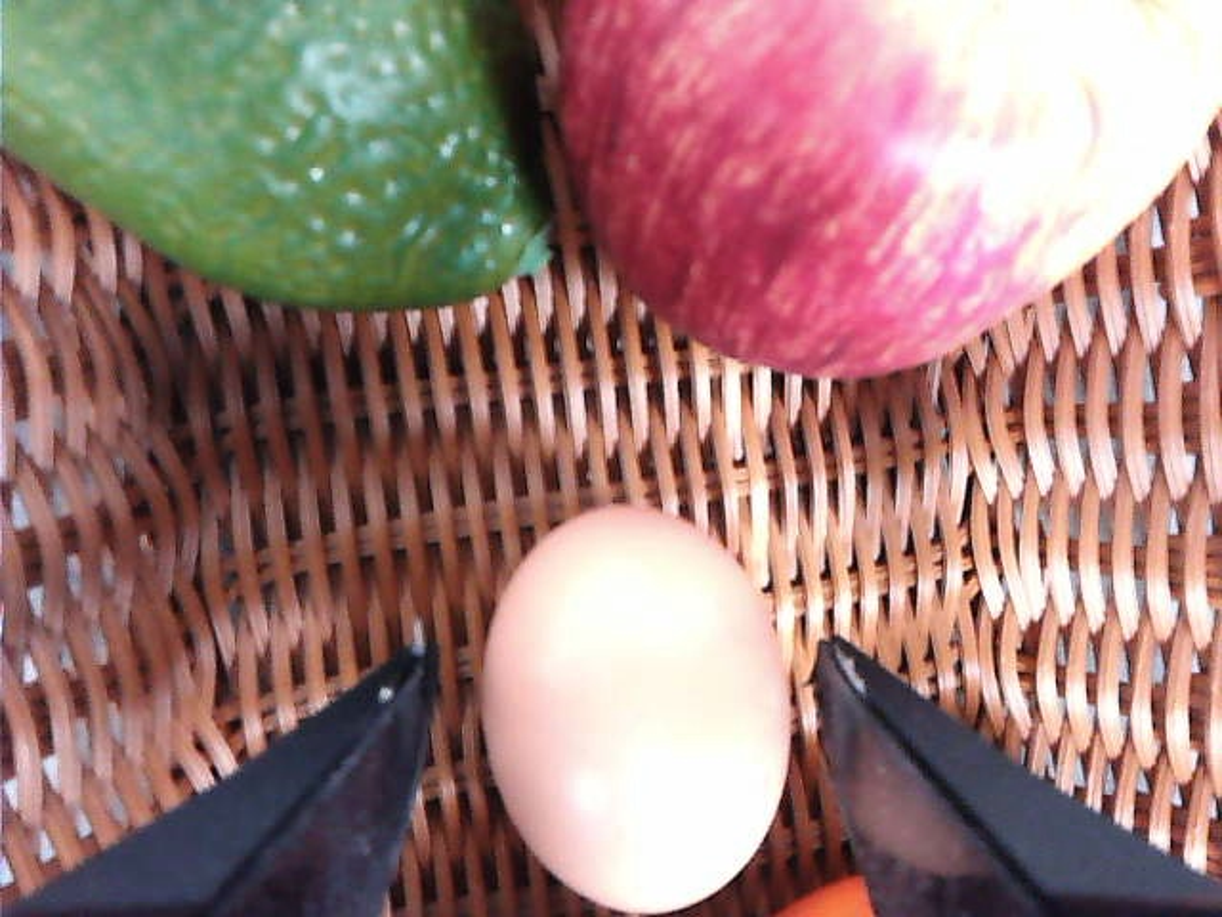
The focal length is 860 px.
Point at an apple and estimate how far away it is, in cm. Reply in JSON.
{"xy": [879, 172], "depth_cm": 7.6}
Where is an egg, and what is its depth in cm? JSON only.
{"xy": [638, 703], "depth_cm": 11.0}
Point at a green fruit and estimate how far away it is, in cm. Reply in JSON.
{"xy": [268, 142], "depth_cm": 8.8}
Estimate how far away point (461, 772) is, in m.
0.147
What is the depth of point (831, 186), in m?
0.077
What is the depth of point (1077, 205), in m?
0.081
